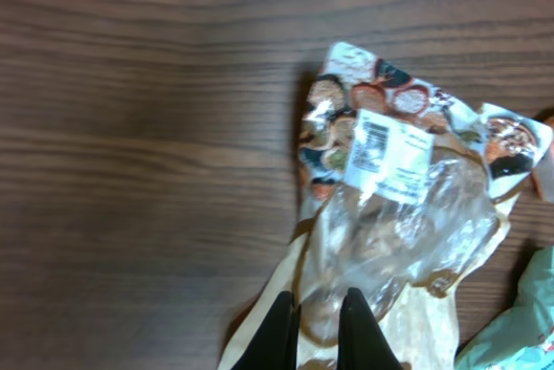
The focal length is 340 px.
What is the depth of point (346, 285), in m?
0.192
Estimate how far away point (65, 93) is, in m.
0.174
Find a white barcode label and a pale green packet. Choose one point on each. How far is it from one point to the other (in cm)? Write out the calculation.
White barcode label: at (389, 158), depth ≈ 17.1 cm
Pale green packet: at (537, 339), depth ≈ 21.5 cm
Difference across the image ≈ 15.4 cm
Depth difference = 21.5 - 17.1 = 4.4 cm
Total distance = sqrt(difference across the image^2 + depth difference^2) = sqrt(15.4^2 + 4.4^2) = 16.0 cm
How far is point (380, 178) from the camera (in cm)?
17.2
